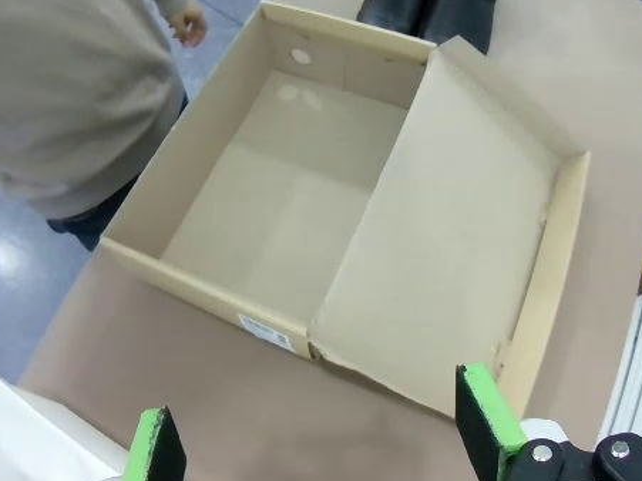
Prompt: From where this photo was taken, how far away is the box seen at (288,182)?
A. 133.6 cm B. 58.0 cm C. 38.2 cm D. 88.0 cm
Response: B

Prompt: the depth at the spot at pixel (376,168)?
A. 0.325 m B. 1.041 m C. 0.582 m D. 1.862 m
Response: C

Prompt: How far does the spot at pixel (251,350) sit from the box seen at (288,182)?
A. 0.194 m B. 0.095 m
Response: A

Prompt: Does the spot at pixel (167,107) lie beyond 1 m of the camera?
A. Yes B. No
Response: B

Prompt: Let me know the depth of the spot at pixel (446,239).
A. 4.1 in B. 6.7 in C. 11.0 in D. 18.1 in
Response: D

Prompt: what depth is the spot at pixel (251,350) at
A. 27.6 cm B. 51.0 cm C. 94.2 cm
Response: B

